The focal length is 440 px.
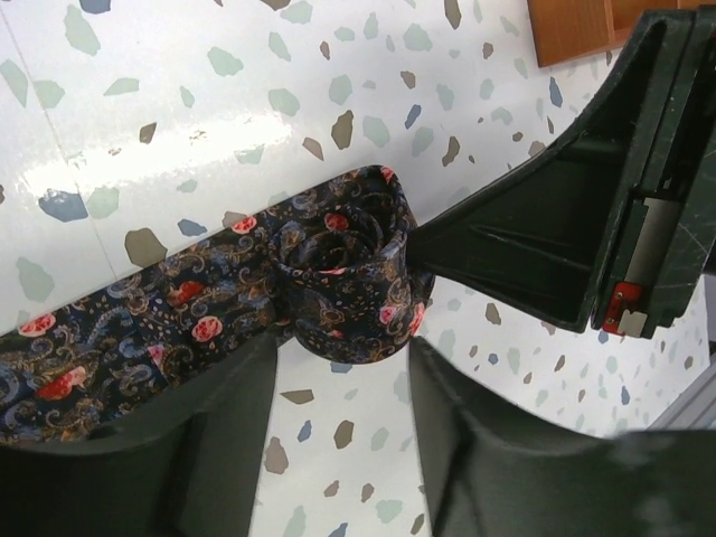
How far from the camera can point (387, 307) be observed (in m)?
0.18

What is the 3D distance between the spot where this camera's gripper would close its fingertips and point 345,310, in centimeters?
2.7

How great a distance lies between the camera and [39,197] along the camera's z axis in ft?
0.53

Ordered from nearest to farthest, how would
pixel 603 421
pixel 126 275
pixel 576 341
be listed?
pixel 126 275, pixel 576 341, pixel 603 421

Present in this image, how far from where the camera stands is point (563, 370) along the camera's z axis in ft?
1.12

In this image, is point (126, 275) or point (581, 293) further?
point (126, 275)

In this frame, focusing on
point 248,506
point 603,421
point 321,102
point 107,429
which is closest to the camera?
point 107,429

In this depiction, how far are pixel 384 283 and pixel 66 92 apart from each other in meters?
0.14

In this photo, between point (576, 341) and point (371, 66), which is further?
point (576, 341)

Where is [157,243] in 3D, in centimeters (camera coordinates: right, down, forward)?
(-8.8, -1.2, 18.3)

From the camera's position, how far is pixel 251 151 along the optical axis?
0.20 meters

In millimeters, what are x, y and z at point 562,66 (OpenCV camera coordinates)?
(140, -147, 308)

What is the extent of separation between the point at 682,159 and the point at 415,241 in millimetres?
97

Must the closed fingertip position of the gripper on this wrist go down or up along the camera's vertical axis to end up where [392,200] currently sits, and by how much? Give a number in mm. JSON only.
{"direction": "up", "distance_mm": 58}

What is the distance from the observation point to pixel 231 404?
0.303ft

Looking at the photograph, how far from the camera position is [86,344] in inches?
6.57

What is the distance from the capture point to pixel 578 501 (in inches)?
1.60

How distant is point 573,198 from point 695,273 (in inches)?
1.73

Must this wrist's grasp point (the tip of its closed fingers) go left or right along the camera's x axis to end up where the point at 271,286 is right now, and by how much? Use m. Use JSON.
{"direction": "left", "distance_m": 0.035}

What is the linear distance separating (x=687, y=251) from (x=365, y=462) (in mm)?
194

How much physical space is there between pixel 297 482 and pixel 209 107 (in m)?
0.19

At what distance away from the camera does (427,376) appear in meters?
0.10

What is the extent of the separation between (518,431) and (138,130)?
17.8 centimetres

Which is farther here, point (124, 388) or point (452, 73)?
point (452, 73)

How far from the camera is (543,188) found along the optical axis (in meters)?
0.16

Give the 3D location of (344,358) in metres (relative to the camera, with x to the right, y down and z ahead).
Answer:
(-0.009, 0.037, 0.187)

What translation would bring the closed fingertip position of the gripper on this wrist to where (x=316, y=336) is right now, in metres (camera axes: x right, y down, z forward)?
(-0.013, 0.003, 0.037)
